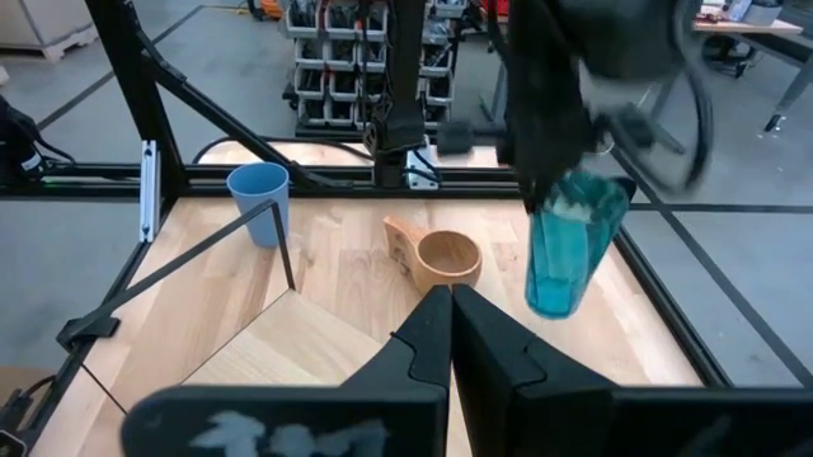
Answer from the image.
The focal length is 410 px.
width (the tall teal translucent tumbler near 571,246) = 8.5 centimetres.
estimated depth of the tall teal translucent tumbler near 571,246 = 42.4 centimetres.
